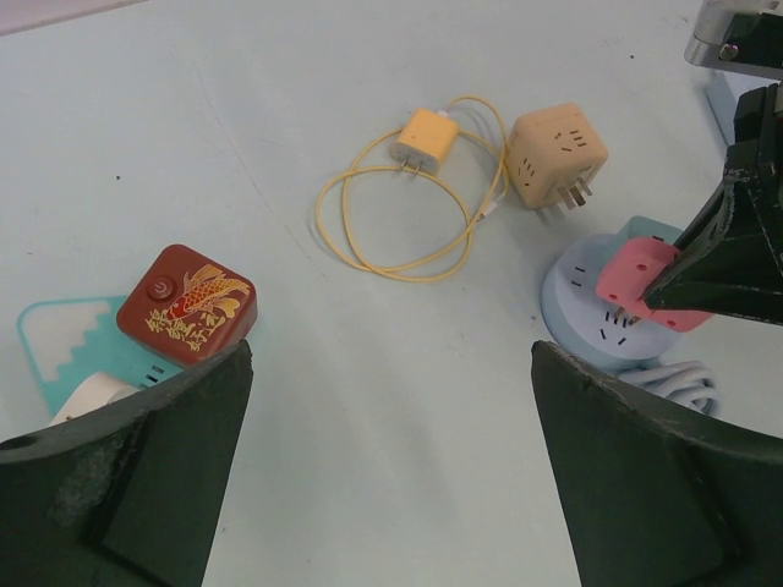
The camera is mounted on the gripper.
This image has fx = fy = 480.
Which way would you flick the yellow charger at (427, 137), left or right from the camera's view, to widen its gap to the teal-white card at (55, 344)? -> right
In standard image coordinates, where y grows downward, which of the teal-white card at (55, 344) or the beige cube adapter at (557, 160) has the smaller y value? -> the beige cube adapter
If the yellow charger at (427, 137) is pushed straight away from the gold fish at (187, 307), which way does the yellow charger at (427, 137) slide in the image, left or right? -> right
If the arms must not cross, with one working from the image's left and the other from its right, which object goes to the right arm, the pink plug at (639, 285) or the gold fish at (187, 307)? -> the pink plug
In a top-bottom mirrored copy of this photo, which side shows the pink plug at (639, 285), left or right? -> right
